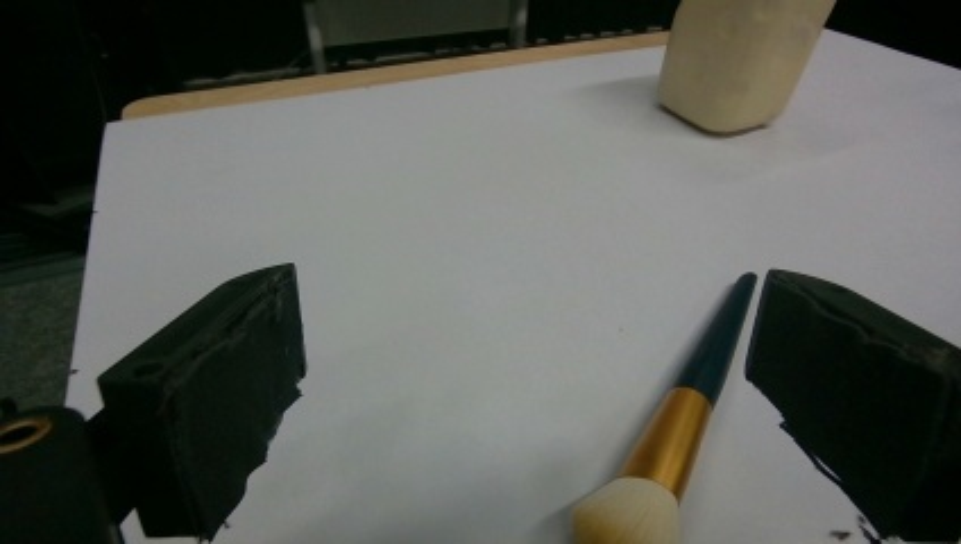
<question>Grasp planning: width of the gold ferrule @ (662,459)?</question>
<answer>0.019 m</answer>
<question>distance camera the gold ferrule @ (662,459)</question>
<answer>0.164 m</answer>
